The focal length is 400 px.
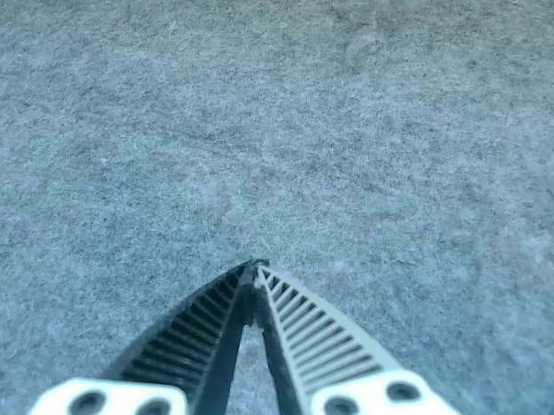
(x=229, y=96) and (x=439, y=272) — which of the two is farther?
(x=229, y=96)

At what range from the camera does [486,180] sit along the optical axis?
0.198m

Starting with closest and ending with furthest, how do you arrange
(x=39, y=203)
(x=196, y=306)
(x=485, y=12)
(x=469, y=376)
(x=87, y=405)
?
(x=87, y=405), (x=196, y=306), (x=469, y=376), (x=39, y=203), (x=485, y=12)

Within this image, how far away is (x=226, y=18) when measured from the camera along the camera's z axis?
263 mm

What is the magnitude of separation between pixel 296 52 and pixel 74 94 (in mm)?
140

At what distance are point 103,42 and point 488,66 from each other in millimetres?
240

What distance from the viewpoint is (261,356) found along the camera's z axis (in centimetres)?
17.5

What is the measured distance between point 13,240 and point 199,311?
0.160 meters

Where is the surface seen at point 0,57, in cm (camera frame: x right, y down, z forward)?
(-18.8, -10.2, 27.1)

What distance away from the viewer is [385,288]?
0.181 meters

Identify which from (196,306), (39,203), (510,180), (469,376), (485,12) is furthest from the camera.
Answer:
(485,12)

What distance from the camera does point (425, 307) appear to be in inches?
6.94

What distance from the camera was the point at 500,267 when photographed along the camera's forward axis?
180 mm

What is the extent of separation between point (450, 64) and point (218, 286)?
19.2 cm

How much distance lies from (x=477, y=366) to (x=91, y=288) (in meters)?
0.178

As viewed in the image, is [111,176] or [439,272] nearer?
[439,272]

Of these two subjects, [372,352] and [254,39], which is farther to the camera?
[254,39]

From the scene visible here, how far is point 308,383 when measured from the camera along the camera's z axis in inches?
3.19

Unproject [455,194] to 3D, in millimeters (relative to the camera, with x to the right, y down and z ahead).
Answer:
(88, -7, 197)

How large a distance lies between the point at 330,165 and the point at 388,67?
0.073 metres

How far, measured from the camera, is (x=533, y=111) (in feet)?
0.693

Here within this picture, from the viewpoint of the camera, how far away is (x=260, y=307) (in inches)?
4.78

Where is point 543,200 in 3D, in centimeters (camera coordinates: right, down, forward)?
(12.7, -0.3, 19.1)
